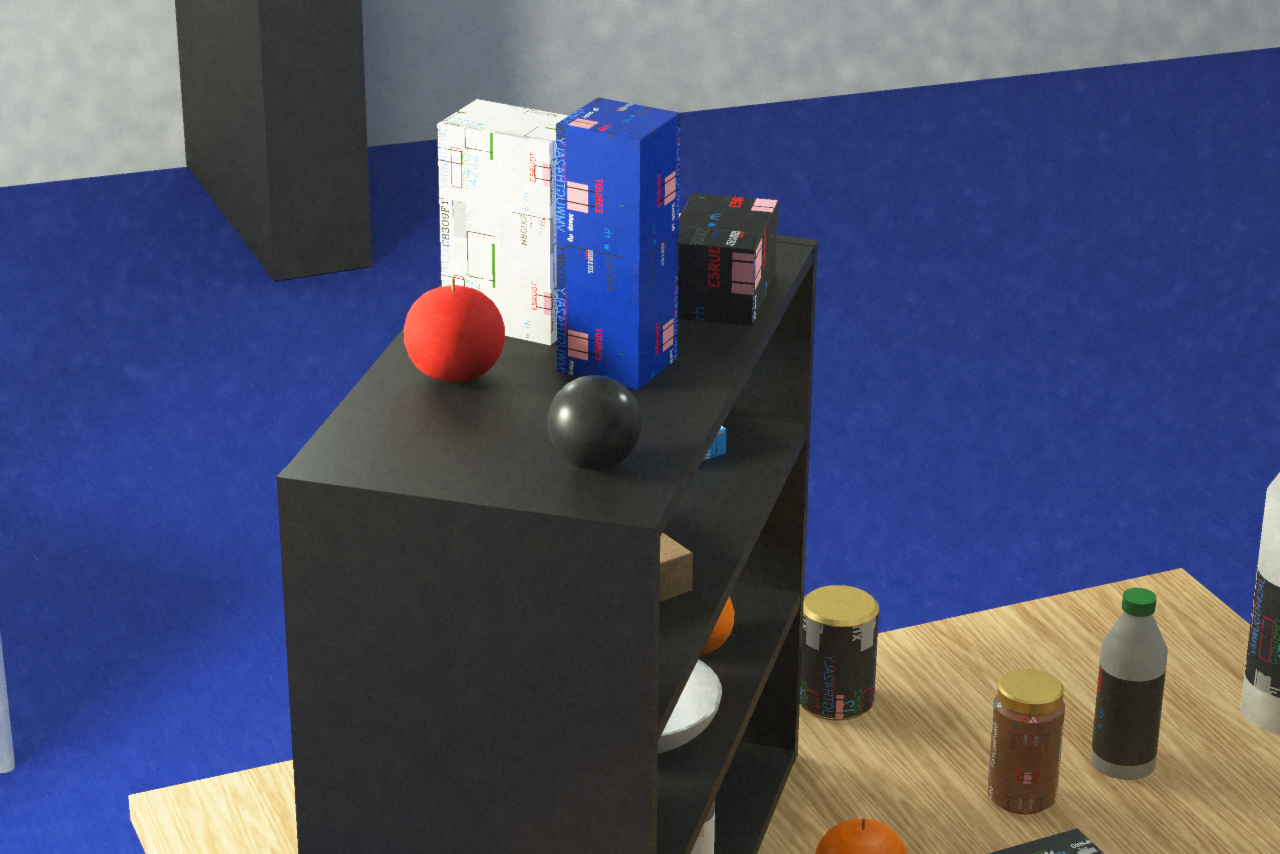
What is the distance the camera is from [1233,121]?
5.854 m

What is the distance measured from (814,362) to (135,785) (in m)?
1.612

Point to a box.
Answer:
[725, 257]

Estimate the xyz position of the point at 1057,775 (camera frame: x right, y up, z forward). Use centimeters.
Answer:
(37.5, -31.3, 250.0)

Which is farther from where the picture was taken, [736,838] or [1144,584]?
[1144,584]

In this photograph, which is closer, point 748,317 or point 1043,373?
point 748,317

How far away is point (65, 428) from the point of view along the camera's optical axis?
14.842 feet

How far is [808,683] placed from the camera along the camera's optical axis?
2636 mm

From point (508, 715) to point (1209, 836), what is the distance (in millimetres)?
784

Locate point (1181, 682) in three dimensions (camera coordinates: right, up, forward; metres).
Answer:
(0.527, -0.248, 2.709)

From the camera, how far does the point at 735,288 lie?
2.188m

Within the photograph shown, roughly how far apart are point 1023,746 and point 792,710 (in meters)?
0.219

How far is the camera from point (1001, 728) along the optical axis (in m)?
2.474

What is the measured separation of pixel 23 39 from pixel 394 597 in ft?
11.909

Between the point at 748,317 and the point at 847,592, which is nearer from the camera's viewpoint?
the point at 748,317

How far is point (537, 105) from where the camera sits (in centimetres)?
576.4

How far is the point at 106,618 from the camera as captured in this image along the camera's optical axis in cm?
398.2

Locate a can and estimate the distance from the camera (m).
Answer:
(839, 652), 2.605 m

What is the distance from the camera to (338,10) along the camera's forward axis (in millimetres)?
4886
